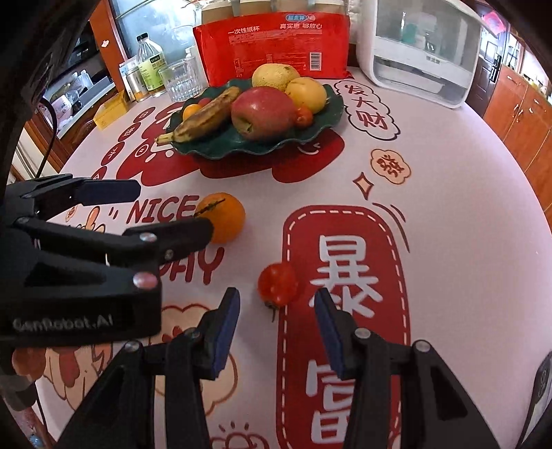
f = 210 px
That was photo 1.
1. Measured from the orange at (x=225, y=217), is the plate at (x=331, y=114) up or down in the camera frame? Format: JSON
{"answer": "up"}
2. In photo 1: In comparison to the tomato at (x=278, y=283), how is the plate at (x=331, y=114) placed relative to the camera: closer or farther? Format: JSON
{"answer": "farther"}
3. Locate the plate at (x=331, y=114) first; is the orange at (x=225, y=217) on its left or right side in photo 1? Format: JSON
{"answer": "left"}
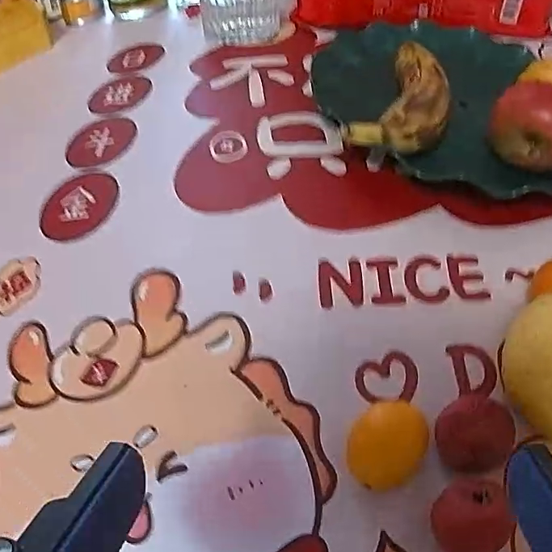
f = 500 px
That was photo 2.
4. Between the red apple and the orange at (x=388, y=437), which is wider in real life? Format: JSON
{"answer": "red apple"}
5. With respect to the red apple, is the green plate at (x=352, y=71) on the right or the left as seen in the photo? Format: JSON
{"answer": "left"}
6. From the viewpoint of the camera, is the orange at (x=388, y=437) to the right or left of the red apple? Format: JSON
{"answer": "left"}
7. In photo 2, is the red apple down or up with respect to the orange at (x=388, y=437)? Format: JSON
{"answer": "up"}
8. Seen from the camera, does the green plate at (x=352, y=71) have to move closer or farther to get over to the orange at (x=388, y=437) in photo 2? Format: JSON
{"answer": "closer"}
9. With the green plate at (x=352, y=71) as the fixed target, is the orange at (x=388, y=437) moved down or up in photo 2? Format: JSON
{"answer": "up"}
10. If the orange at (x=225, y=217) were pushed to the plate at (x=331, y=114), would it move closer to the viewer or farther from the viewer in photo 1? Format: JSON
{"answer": "farther"}
